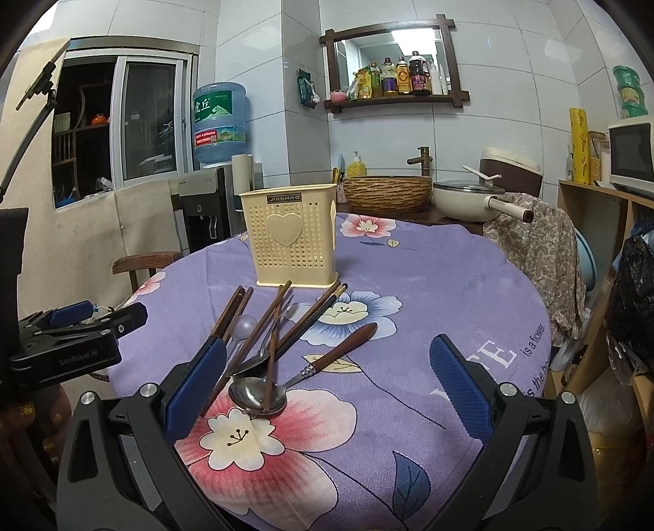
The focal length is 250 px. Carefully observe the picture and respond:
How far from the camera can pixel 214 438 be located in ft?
0.475

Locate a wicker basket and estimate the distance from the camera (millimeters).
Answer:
(386, 194), 879 millimeters

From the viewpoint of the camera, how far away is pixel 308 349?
25.4cm

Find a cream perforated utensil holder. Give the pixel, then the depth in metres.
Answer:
(295, 241), 0.372 metres

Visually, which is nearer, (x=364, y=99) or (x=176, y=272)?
(x=176, y=272)

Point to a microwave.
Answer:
(632,153)

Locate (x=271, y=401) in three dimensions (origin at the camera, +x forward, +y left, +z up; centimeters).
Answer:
(17.8, 4.5, -11.1)

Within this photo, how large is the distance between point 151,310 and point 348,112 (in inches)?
52.72

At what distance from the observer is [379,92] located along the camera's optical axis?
1.042 m

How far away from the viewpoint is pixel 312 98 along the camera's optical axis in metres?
1.021

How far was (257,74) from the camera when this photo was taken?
0.942m

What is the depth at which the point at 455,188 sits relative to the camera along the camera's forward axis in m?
0.726

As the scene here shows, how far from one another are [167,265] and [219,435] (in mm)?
576

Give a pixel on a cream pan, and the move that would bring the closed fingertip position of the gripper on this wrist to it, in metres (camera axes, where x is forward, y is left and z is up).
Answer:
[470,200], offset (0.572, -0.464, 0.239)

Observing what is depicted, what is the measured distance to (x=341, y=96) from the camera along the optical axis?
1112 mm

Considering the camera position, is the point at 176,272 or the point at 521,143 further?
the point at 521,143

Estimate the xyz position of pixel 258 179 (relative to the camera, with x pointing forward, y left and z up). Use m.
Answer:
(1.113, 0.324, 0.394)

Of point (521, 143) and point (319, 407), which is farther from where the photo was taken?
point (521, 143)

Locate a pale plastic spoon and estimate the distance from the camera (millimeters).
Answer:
(246,326), 282 millimeters

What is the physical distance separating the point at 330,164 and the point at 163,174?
36.18 inches

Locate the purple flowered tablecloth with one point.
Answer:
(429,294)

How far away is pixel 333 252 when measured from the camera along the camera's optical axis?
0.392 m

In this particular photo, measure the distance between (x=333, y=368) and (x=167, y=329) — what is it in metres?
0.236
